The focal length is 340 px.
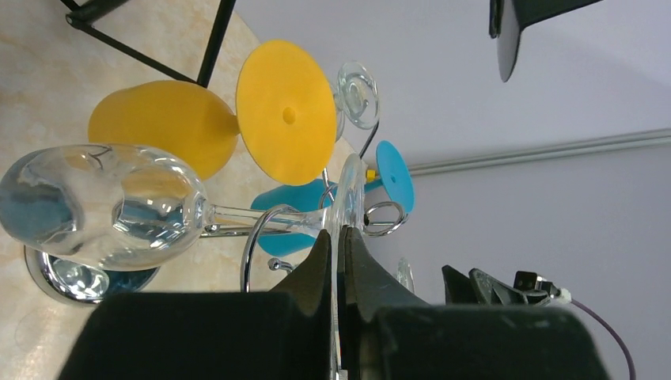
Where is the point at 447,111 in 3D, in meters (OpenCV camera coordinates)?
(0.267, -0.197, 0.856)

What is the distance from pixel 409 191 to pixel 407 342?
12.76 inches

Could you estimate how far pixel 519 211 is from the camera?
926mm

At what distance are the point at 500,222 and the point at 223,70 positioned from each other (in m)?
0.786

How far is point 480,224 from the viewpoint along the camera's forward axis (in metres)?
0.960

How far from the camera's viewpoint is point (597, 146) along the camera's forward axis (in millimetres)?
889

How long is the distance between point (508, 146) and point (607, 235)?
1.062ft

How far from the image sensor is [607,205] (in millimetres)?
833

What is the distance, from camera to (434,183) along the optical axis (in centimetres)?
107.8

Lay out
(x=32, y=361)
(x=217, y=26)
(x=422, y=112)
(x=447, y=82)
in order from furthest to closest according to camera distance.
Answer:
(x=422, y=112) → (x=447, y=82) → (x=32, y=361) → (x=217, y=26)

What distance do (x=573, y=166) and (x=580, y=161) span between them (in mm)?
21

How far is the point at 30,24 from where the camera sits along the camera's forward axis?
363 mm

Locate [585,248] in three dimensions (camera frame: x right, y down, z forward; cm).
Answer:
(59.1, 14.1, 81.9)

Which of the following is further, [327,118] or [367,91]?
[367,91]

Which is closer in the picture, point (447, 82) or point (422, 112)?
point (447, 82)

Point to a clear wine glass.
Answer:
[103, 207]

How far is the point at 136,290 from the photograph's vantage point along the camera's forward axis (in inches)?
16.27

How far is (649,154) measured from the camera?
832 mm
